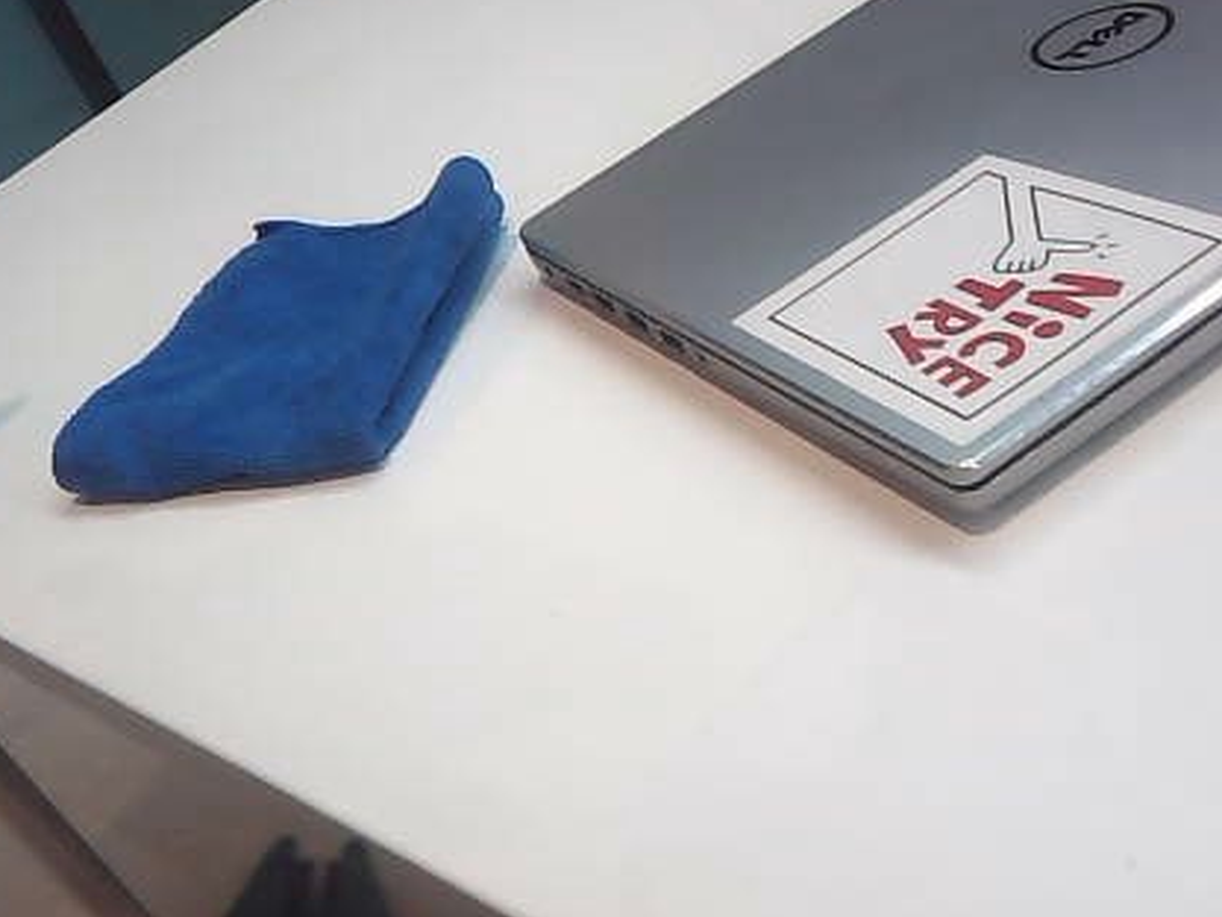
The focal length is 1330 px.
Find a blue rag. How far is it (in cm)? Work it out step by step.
Location: (292, 374)
Edge pixels: (169, 495), (486, 173)
Size in pixels = sqrt((486 - 169)^2 + (495 - 173)^2) = 452 px
Actual size ≈ 16.4 cm
Depth = focal length * actual size / size in pixels = 1330 * 16.4 / 452 = 48.3 cm
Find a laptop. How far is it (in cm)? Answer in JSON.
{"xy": [1050, 168], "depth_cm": 36.4}
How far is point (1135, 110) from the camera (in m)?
0.369
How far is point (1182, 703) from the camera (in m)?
0.241
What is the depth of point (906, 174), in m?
0.393
